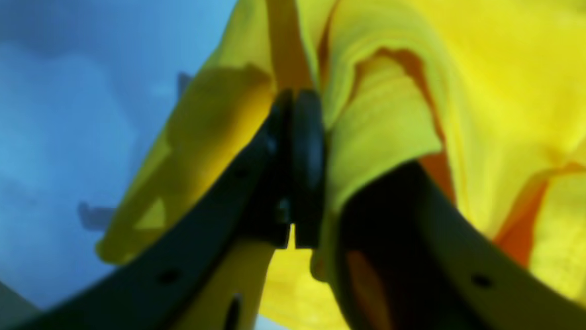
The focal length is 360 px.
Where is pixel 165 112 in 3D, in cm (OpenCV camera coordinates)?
(-6.3, -2.6, 18.7)

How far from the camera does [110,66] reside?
185 mm

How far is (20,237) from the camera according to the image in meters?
0.21

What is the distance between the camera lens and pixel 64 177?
202mm

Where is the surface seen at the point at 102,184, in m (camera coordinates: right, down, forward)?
(-0.099, 0.010, 0.200)

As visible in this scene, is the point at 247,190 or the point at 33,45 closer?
the point at 247,190

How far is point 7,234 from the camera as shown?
214mm

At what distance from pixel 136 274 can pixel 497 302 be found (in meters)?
0.06

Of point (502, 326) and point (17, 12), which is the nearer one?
point (502, 326)

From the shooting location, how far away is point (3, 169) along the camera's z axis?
20.4 centimetres

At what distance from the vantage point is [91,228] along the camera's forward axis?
0.21 metres

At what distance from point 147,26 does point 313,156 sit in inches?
5.24

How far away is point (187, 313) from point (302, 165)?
0.04m

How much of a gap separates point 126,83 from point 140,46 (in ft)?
0.06

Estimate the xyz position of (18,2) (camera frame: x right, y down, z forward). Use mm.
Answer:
(-132, -78, 182)

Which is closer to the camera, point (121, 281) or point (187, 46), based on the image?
point (121, 281)

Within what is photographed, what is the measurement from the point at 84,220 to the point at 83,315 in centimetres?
17.4

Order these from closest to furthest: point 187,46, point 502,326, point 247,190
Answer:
point 502,326 < point 247,190 < point 187,46

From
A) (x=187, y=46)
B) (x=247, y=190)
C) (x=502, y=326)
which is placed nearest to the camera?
(x=502, y=326)

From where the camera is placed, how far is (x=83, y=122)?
0.19 m

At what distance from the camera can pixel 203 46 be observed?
0.18 meters

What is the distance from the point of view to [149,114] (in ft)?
0.62

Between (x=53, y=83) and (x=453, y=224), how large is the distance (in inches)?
7.87
